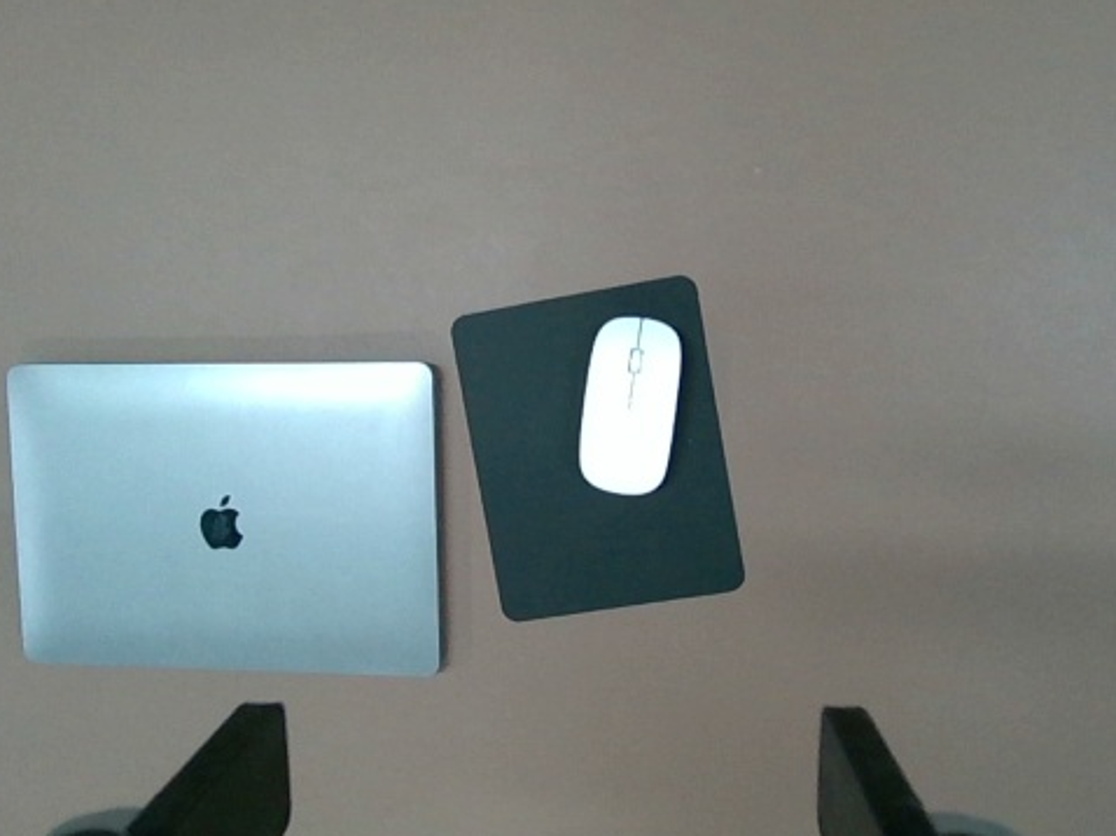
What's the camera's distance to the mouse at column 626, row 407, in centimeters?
57.5 centimeters.
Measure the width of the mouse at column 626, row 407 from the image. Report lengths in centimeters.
5.8 centimeters.
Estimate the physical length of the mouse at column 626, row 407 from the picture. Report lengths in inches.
4.4 inches.
